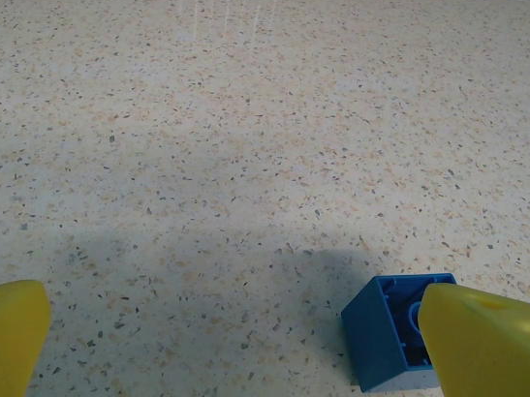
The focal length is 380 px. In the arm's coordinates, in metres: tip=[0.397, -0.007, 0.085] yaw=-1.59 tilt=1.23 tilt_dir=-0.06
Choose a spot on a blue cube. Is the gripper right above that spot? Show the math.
Blue cube: pixel (392, 330)
Going straight down, the gripper lands at: (210, 380)
Error right in the image ~ 0.058 m
Error up in the image ~ 0.007 m
Image right, in the arm's axes = (cos(yaw), sin(yaw)) = (cos(-1.59), sin(-1.59)) = (-0.019, -1.000)
Image up, in the arm's axes = (-sin(yaw), cos(yaw)) = (1.000, -0.019)
Move = error right * image right + error up * image up = 0.058 * (-0.019, -1.000) + 0.007 * (1.000, -0.019) = (0.006, -0.058) m
New position = tip + move = (0.397, -0.007) + (0.006, -0.058) = (0.403, -0.065) m
Length of the move = sqrt(0.006**2 + (-0.058)**2) = 0.058 m
Lined up (within 0.02 m)? 0.058 >= 0.02, so no
